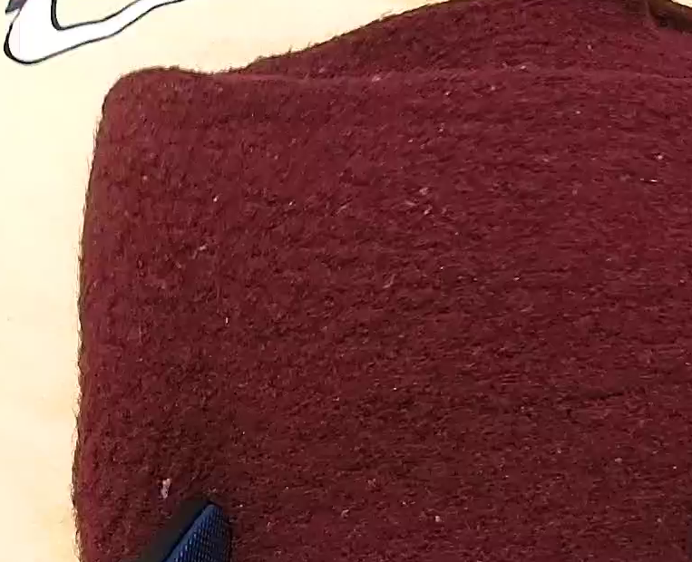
**Is the spot at pixel <0, 199> less than 4 inches out from the lens?**
nope

**Is the spot at pixel <687, 7> less than 15 inches out from the lens?**
yep

**Is the spot at pixel <365, 361> less than 2 inches out from the lens?**
nope

**Is the spot at pixel <143, 555> less than 2 inches out from the lens?**
nope

**Is the spot at pixel <64, 33> less than 4.6 inches out from the lens?**
nope

**Is the spot at pixel <93, 434> less than 7 inches out from the lens?**
yep

